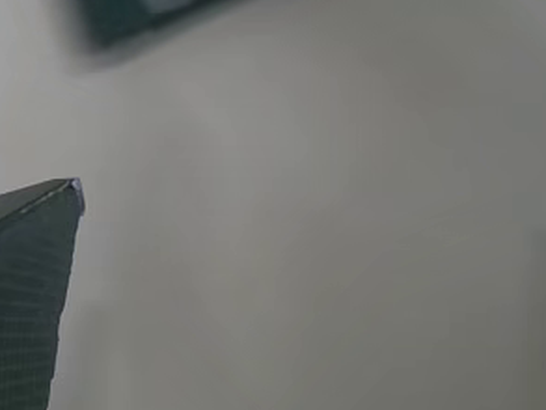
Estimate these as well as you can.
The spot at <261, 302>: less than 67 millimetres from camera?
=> no
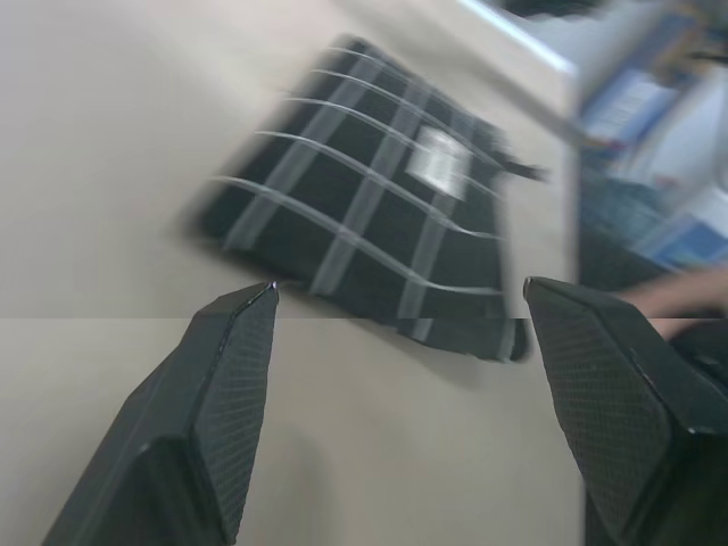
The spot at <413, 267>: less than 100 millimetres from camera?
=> no
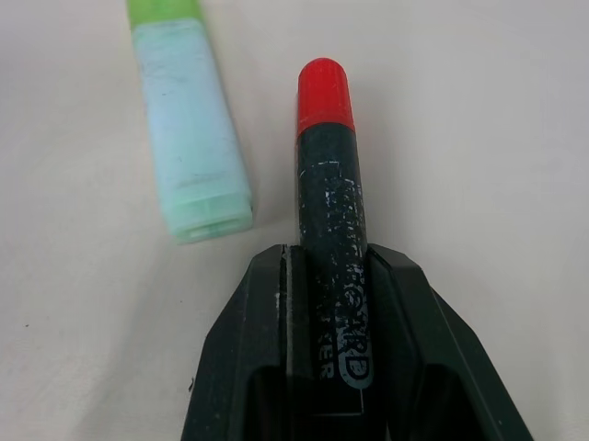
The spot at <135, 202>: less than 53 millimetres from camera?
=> no
